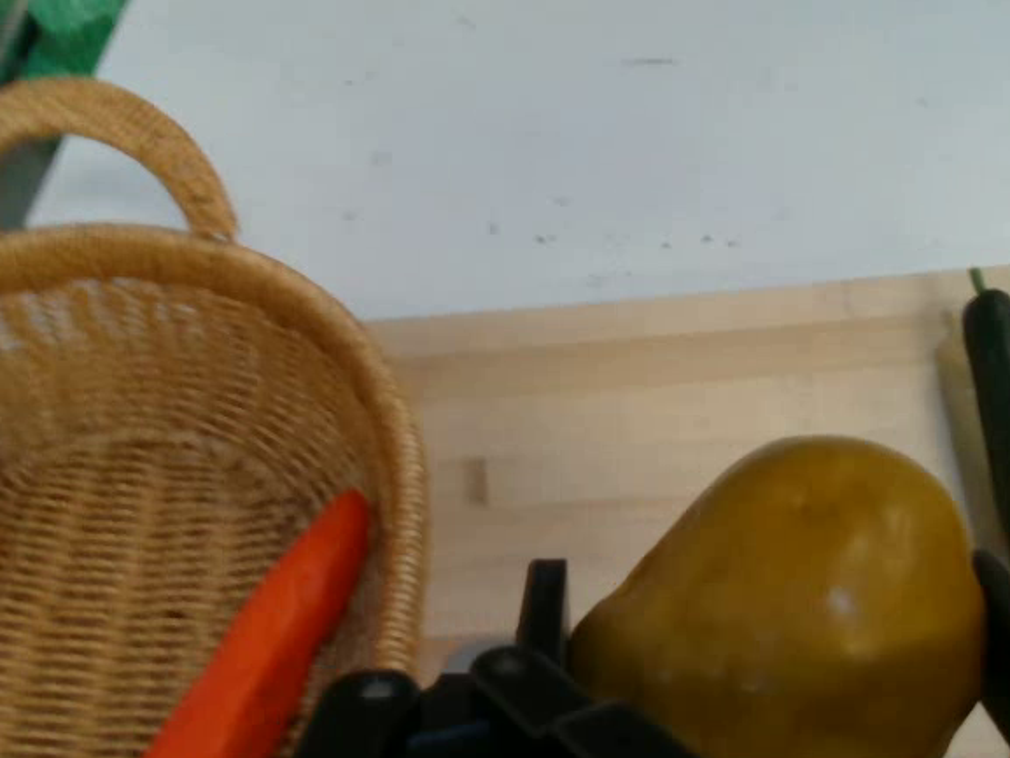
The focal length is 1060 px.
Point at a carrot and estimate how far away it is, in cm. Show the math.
Location: (237, 695)
Opposite edges: (214, 657), (296, 713)
Span in the image = sqrt((296 - 214)^2 + (713 - 657)^2) = 99 px
Real span: about 3.1 cm
Distance from the camera = focal length * real span / span in the image = 1060 * 3.1 / 99 = 33.2 cm
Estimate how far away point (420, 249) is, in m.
0.479
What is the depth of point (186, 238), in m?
0.364
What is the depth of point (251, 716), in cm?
31.2
